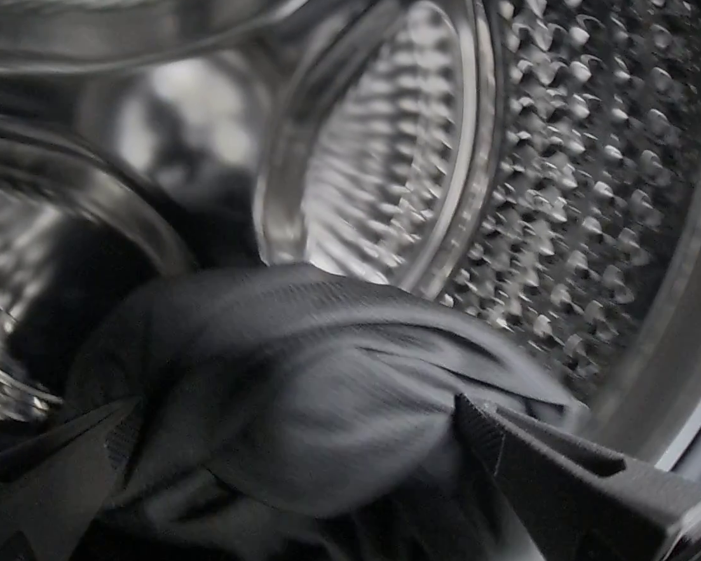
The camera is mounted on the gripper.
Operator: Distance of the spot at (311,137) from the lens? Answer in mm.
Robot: about 176 millimetres
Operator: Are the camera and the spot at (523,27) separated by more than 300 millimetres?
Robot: no
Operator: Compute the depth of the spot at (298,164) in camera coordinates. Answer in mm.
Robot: about 177 millimetres
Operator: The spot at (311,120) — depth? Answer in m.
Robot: about 0.17 metres
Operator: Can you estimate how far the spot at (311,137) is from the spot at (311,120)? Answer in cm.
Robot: about 1 centimetre
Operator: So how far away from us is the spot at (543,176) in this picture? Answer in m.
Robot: about 0.20 metres
